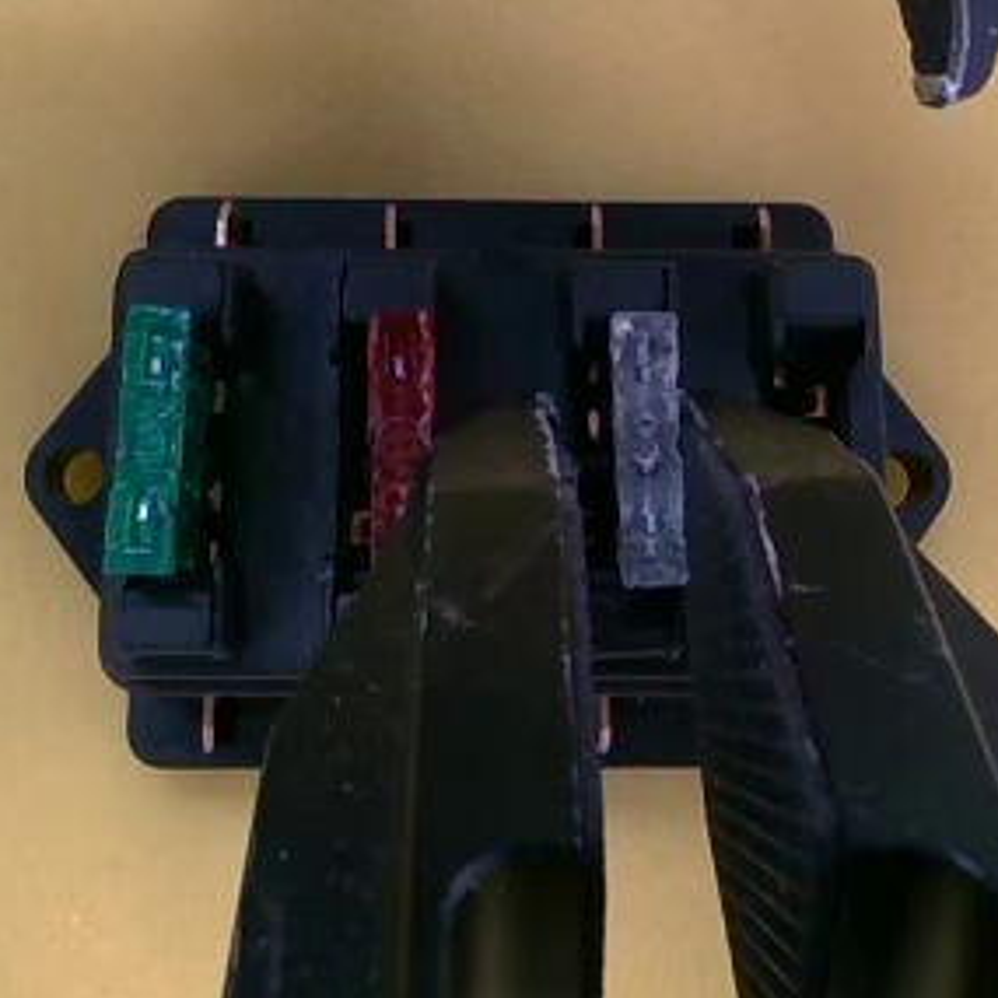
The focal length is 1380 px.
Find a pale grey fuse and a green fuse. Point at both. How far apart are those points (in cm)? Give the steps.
Pale grey fuse: pixel (642, 449), depth ≈ 10.8 cm
Green fuse: pixel (162, 432), depth ≈ 11.2 cm
Difference across the image ≈ 3.9 cm
Depth difference = 11.2 - 10.8 = 0.4 cm
Straight-line distance = √(difference across the image² + depth difference²) = √(3.9² + 0.4²) = 3.9 cm
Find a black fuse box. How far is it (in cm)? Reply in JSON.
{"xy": [520, 327], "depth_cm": 12.4}
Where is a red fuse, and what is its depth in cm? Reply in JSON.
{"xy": [397, 411], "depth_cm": 11.9}
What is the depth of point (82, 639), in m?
0.12
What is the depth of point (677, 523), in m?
0.11
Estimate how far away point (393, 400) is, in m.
0.12
